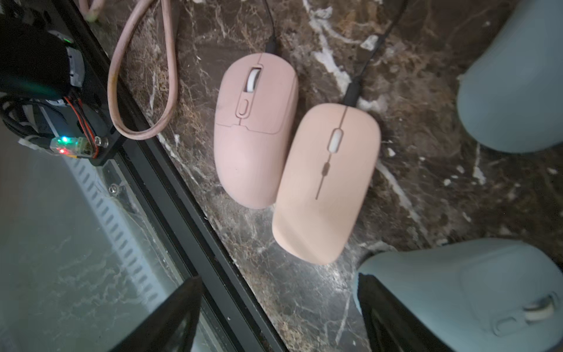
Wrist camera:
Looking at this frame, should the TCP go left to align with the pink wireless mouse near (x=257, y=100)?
yes
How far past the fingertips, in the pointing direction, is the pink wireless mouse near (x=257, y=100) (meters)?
0.075 m
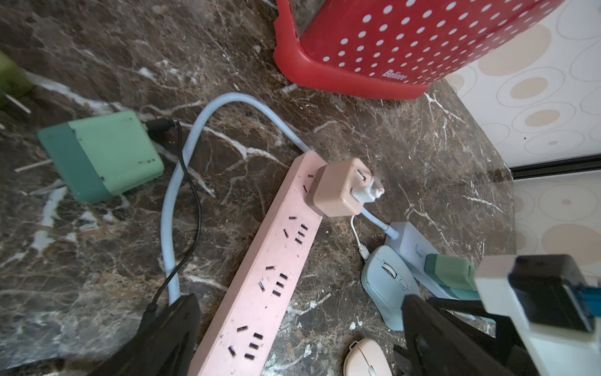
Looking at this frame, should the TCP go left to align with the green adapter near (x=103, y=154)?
yes
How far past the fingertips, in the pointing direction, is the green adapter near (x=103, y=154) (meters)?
0.056 m
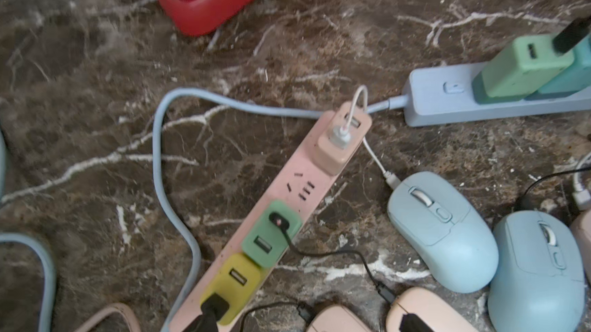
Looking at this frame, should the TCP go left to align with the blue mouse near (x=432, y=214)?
no
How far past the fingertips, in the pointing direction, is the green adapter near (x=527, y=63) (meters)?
0.128 m
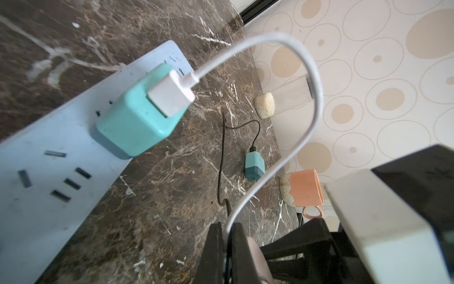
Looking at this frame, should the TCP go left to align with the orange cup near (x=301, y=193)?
no
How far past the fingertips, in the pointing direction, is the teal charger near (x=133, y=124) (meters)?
0.007 m
